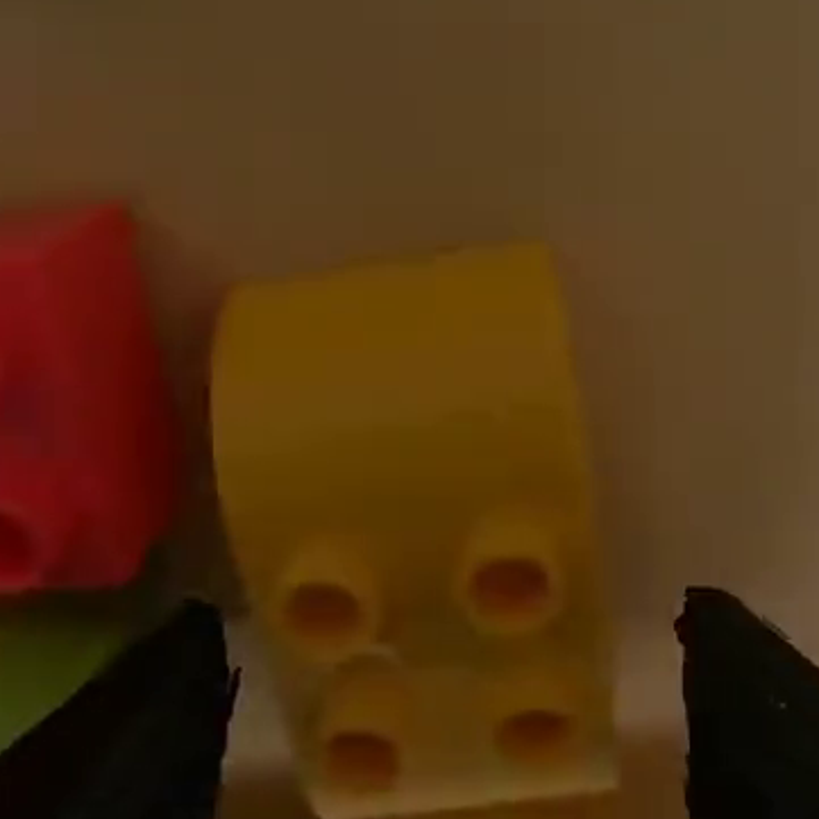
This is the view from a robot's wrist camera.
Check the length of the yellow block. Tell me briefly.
close to 0.054 metres
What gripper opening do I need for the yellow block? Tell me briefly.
About 0.031 metres across.
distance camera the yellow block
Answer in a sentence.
I'd say 0.077 metres.
